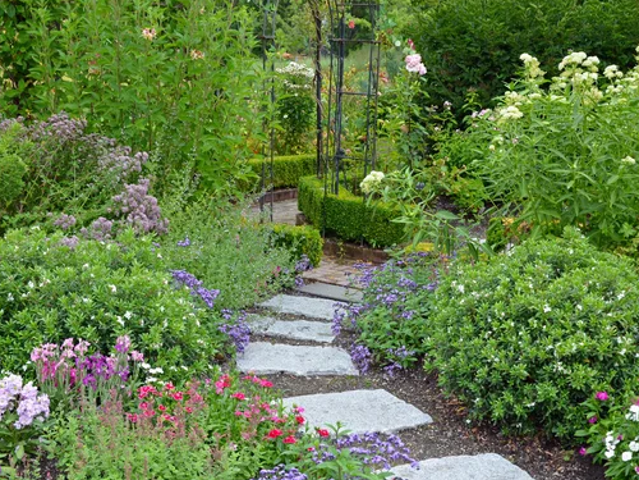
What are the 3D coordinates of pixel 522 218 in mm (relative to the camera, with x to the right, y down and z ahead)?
(1179, -126, 4768)

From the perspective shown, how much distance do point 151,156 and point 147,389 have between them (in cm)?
324

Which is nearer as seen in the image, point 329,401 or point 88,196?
point 329,401

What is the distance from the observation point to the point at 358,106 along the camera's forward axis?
10.2m

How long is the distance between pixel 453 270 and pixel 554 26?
17.5 feet

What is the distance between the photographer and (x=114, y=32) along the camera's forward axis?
19.9 ft

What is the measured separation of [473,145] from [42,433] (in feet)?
13.9

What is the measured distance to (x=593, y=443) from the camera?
3.37m

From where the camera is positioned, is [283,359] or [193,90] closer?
[283,359]

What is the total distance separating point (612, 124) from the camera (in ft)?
14.9

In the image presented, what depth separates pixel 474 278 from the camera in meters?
4.19

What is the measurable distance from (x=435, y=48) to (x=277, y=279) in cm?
500

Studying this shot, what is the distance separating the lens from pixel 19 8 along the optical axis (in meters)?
6.54

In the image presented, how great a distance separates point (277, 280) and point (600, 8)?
17.9 feet

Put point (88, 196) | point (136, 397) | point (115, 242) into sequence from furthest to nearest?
point (88, 196), point (115, 242), point (136, 397)

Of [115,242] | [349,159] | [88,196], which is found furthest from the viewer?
[349,159]

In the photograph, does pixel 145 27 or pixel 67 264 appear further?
pixel 145 27

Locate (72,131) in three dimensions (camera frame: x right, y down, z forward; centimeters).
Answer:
(-171, -75, 558)

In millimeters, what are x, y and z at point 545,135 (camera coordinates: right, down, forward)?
(1260, -585, 4581)

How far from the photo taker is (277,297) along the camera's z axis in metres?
5.86

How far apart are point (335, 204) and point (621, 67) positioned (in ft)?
12.3

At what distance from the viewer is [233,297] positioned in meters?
4.87

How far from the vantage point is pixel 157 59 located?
19.8ft
